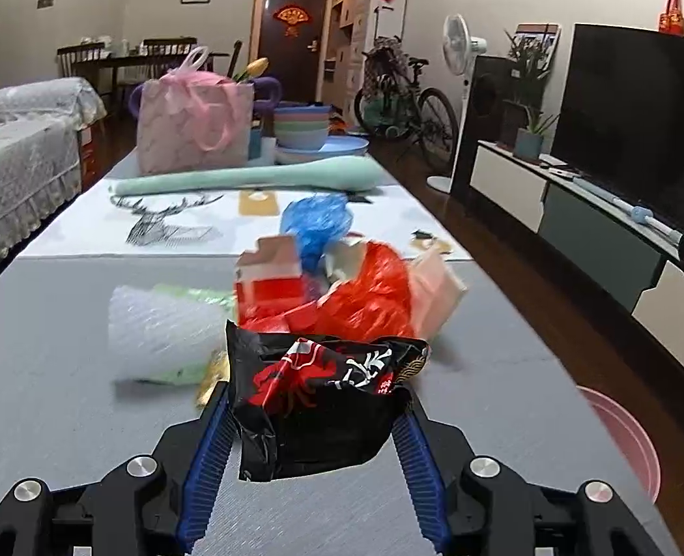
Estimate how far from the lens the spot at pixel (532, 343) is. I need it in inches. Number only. 14.7
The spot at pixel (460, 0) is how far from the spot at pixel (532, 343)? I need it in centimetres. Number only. 317.1
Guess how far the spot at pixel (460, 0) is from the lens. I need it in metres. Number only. 2.494
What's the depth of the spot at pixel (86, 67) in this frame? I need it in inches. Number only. 105.5
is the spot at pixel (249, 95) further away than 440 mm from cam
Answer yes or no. Yes
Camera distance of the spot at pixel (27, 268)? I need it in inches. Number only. 14.1
